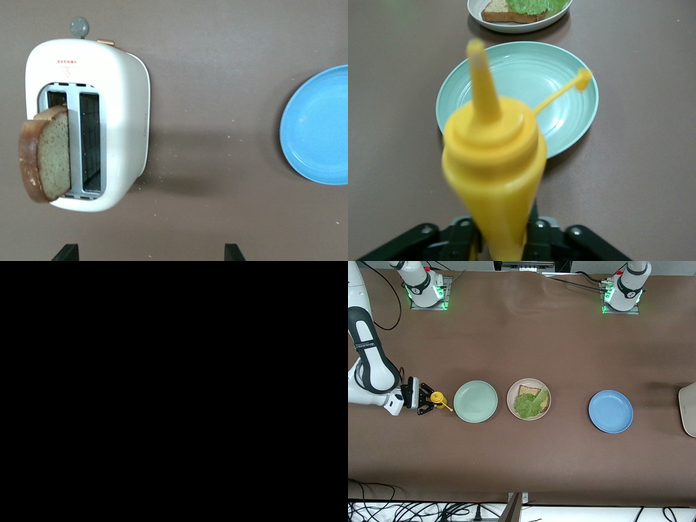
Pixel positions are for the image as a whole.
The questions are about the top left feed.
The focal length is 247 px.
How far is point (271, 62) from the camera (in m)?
0.41
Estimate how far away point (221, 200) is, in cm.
48.2
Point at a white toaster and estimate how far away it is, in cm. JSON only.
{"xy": [125, 114], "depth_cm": 30.0}
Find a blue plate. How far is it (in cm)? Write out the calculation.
Pixel: (331, 127)
Edge pixels: (324, 70), (324, 183)
Size in pixels = 183 - 70 = 113 px
Real size ≈ 19.2 cm
Depth = focal length × real size / size in pixels = 247 × 19.2 / 113 = 42.0 cm
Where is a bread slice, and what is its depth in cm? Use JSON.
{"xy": [45, 156], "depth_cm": 26.5}
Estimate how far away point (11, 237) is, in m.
0.56
